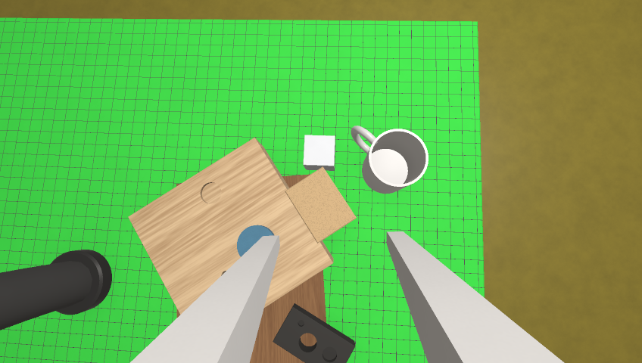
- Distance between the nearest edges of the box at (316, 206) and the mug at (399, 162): 5 centimeters
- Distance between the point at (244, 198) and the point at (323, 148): 13 centimeters
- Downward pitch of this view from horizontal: 82°
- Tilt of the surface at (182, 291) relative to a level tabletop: 0°
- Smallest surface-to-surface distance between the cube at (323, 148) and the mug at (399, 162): 2 centimeters
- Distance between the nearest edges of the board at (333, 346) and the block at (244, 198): 2 centimeters
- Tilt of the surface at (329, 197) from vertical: 90°
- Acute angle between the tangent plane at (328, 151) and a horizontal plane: 0°
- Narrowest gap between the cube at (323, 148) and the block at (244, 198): 4 centimeters
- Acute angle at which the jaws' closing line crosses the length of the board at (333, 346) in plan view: 32°
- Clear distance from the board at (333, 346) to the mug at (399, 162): 20 centimeters
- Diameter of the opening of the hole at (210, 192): 3 centimeters
